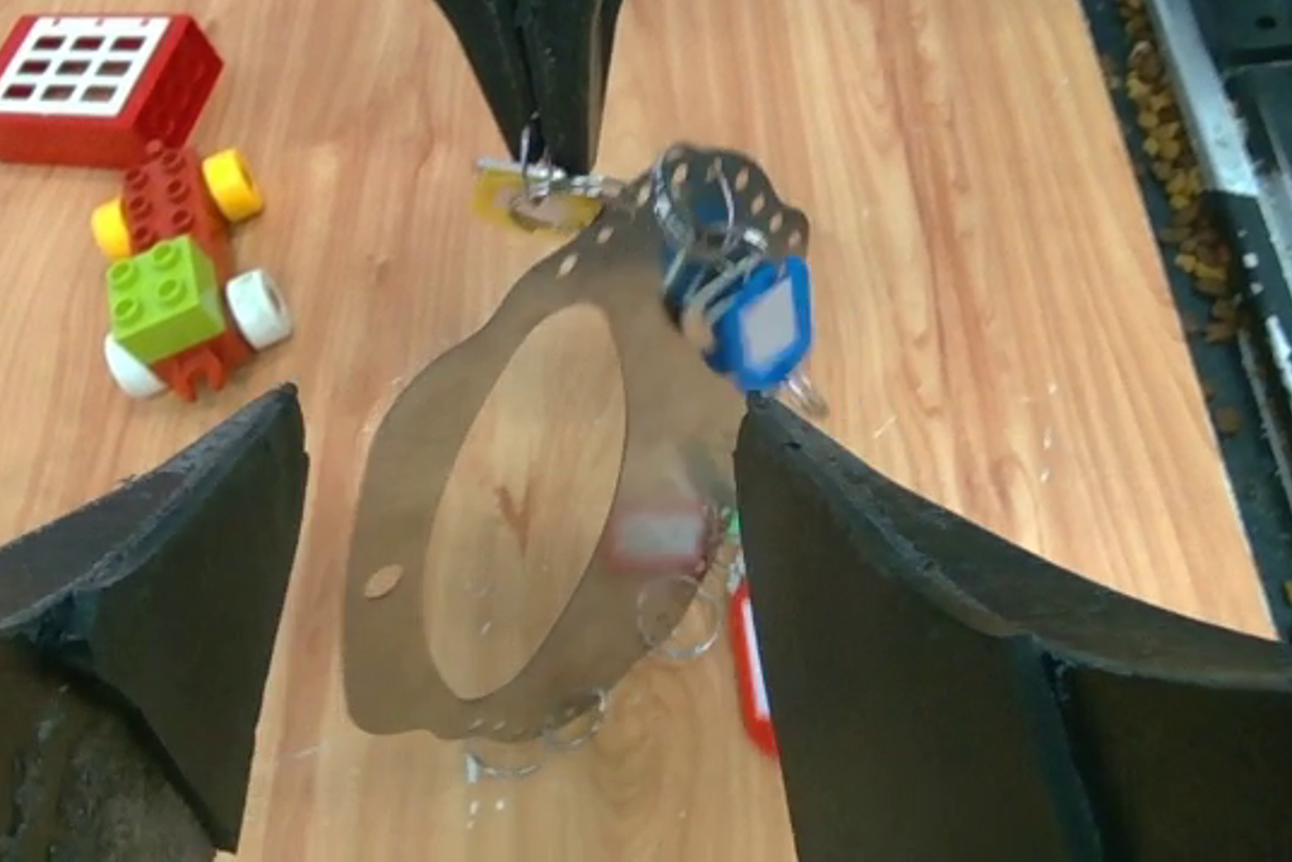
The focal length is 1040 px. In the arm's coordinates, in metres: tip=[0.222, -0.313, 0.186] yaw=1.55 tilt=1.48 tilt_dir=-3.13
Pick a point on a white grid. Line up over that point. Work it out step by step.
White grid: pixel (83, 54)
Spot straight below the gripper: (700, 691)
Offset right in the picture ≈ -0.239 m
Offset up in the picture ≈ 0.266 m
Picture right, in the arm's axes = (cos(yaw), sin(yaw)) = (cos(1.55), sin(1.55)) = (0.021, 1.000)
Picture up, in the arm's axes = (-sin(yaw), cos(yaw)) = (-1.000, 0.021)
Move = offset right * picture right + offset up * picture up = -0.239 * (0.021, 1.000) + 0.266 * (-1.000, 0.021) = (-0.271, -0.233) m
Goal = tip + move = (0.222, -0.313) + (-0.271, -0.233) = (-0.049, -0.546) m
Length of the move = sqrt((-0.271)^2 + (-0.233)^2) = 0.357 m
Lined up before the move (within 0.02 m)? 0.357 >= 0.02, so no
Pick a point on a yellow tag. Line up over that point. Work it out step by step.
Yellow tag: pixel (573, 205)
Spot straight below the gripper: (700, 691)
Offset right in the picture ≈ 0.005 m (measured parallel to the ground, though from here the point appears left of the landing spot)
Offset up in the picture ≈ 0.050 m
Picture right, in the arm's axes = (cos(yaw), sin(yaw)) = (cos(1.55), sin(1.55)) = (0.021, 1.000)
Picture up, in the arm's axes = (-sin(yaw), cos(yaw)) = (-1.000, 0.021)
Move = offset right * picture right + offset up * picture up = 0.005 * (0.021, 1.000) + 0.050 * (-1.000, 0.021) = (-0.050, 0.006) m
Goal = tip + move = (0.222, -0.313) + (-0.050, 0.006) = (0.172, -0.307) m
Length of the move = sqrt((-0.050)^2 + 0.006^2) = 0.050 m
Lined up before the move (within 0.02 m)? 0.050 >= 0.02, so no
